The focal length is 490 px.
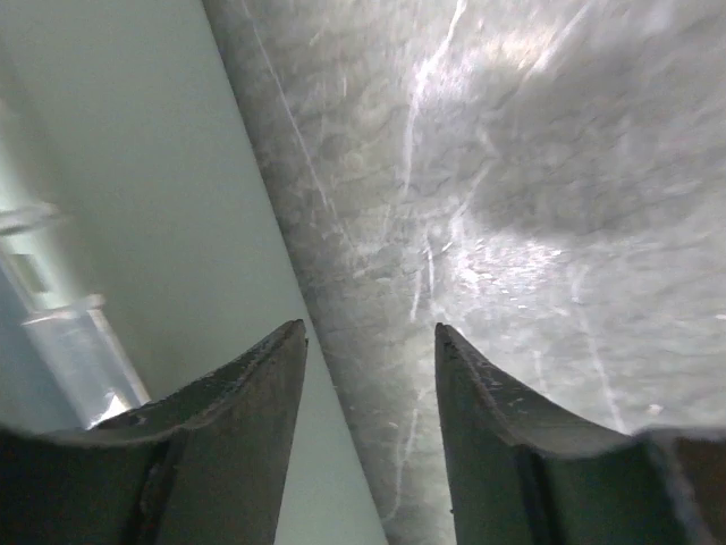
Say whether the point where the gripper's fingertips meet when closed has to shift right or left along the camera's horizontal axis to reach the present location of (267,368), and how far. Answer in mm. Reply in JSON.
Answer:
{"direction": "left", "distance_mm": 24}

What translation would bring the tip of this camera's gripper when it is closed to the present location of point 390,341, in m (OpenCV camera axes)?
(0.011, 0.012, 0.068)

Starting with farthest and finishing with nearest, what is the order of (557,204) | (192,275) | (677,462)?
(557,204), (192,275), (677,462)

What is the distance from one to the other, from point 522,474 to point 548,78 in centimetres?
12.7

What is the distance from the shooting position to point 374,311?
0.700ft

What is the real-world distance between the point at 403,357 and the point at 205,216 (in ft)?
0.36

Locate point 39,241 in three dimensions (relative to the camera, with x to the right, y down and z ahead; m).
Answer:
(-0.060, -0.006, 0.093)

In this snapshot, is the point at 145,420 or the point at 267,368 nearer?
the point at 145,420

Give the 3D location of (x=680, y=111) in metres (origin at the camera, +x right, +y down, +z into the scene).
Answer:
(0.093, -0.047, 0.139)

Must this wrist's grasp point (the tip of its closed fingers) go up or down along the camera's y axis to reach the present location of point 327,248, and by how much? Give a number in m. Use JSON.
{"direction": "up", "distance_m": 0.029}

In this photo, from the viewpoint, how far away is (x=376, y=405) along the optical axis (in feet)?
0.78

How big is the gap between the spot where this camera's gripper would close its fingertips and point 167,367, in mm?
57

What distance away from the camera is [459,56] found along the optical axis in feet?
0.51

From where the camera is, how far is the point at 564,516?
0.175 ft

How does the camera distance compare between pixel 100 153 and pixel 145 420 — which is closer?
pixel 145 420

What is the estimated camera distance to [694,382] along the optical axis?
17.2 centimetres

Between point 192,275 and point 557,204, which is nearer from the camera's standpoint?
point 192,275

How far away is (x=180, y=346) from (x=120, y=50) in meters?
0.07

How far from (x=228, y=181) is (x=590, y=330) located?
14.2 centimetres

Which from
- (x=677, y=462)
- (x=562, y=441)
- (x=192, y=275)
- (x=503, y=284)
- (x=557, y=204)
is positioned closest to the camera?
(x=677, y=462)

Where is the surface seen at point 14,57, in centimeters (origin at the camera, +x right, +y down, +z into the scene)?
(-6.4, -4.0, 9.3)

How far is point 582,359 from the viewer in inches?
7.31

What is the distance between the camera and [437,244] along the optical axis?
18.8 centimetres

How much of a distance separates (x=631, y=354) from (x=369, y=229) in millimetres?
110

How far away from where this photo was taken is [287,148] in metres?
0.19

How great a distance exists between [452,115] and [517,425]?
0.12m

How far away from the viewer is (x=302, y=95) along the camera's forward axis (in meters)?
0.18
